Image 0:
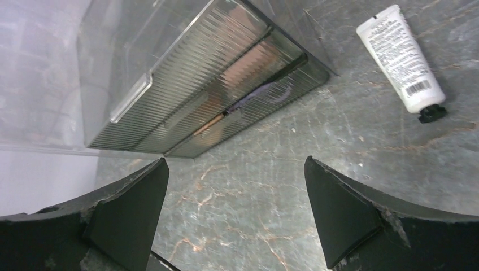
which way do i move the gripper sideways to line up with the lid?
Right
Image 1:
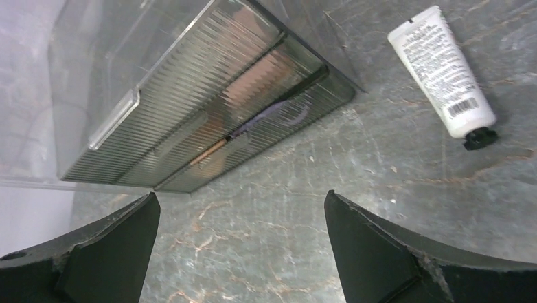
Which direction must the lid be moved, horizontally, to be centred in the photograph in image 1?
Left
